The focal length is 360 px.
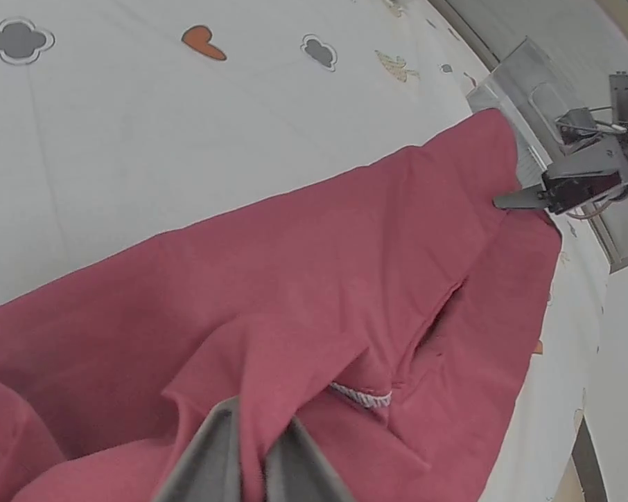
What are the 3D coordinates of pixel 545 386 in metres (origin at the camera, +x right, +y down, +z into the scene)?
(0.253, 0.146, 0.353)

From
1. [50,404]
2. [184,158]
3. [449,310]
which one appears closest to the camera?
[50,404]

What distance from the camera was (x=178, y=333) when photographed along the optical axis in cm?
14.6

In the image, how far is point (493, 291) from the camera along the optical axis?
0.994 feet

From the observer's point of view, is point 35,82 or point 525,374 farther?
point 525,374

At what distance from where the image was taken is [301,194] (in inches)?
8.84

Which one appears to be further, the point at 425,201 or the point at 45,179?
the point at 425,201

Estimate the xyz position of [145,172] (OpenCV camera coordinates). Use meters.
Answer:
(-0.091, -0.043, 0.178)

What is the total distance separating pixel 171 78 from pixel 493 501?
1.280 ft

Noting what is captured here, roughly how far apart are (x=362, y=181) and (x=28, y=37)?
9.84 inches

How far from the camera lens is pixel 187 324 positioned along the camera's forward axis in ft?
0.492

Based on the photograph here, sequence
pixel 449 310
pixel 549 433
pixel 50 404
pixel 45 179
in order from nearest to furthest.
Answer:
1. pixel 50 404
2. pixel 45 179
3. pixel 449 310
4. pixel 549 433

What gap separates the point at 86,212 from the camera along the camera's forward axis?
15.0cm

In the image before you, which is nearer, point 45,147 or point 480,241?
point 45,147

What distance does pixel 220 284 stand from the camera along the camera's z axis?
0.167m

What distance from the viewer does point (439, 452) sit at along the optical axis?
0.650ft

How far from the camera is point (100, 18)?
199 millimetres

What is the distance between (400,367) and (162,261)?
0.142 meters

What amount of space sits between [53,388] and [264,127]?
21.1 cm

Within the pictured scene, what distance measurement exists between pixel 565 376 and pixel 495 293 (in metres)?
0.217

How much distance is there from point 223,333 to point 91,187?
101 millimetres

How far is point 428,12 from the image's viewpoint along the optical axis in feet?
2.664

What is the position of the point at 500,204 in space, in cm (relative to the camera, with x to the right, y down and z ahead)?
(19.7, -4.5, 36.3)
